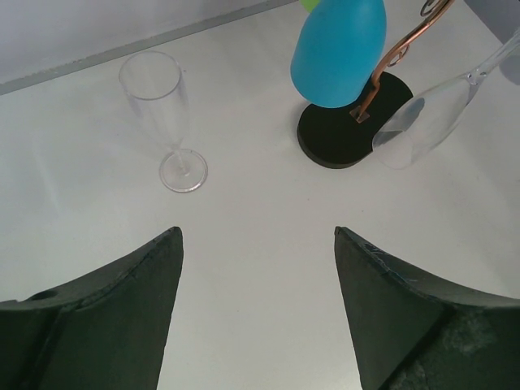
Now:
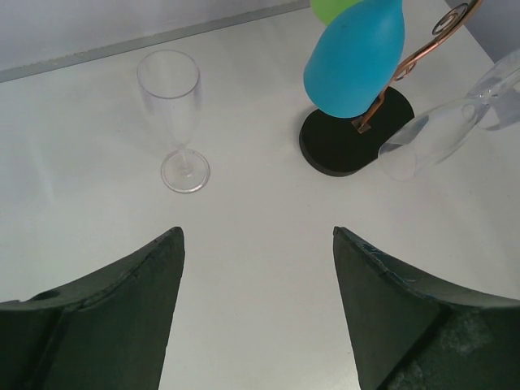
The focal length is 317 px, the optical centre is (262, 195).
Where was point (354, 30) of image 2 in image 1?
[333, 17]
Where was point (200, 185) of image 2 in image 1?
[198, 184]
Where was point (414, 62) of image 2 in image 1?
[407, 45]
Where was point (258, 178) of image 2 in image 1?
[257, 174]
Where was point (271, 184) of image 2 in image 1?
[270, 179]
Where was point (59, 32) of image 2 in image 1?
[56, 41]
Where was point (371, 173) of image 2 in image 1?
[372, 163]
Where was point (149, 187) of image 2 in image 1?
[148, 188]
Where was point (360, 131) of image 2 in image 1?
[359, 120]
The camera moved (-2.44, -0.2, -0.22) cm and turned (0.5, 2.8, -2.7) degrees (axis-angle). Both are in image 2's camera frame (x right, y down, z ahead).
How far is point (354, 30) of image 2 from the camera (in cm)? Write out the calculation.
Same point in image 1: (333, 17)
Lens distortion: small
With the camera's turn undone = (333, 17) rotated by (-0.5, -2.8, 2.7) degrees = (325, 26)
Shift in x = 325 - 354 = -29 px
Pixels from centre = 325 - 262 = 63 px
Depth = (focal length · move right - pixels from centre · move ahead) / shift = (317 · (-2.44) - 63 · (-0.22)) / (-29) = (-773.48 - (-13.86)) / (-29) = -759.62 / (-29) = 26.2 cm
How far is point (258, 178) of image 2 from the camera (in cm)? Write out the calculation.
Same point in image 1: (257, 174)
Lens distortion: small
With the camera's turn undone = (257, 174) rotated by (-0.5, -2.8, 2.7) degrees = (242, 176)
Shift in x = 242 - 258 = -16 px
Pixels from centre = 242 - 262 = -20 px
Depth = (focal length · move right - pixels from centre · move ahead) / shift = (317 · (-2.44) - (-20) · (-0.22)) / (-16) = (-773.48 - 4.4) / (-16) = -777.88 / (-16) = 48.6 cm
